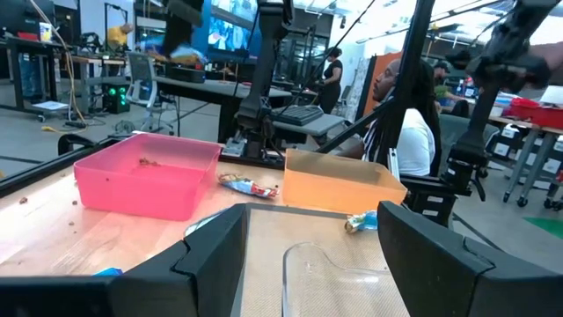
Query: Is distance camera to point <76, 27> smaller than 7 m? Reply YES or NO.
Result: YES
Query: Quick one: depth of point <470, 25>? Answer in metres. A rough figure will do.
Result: 3.98 m
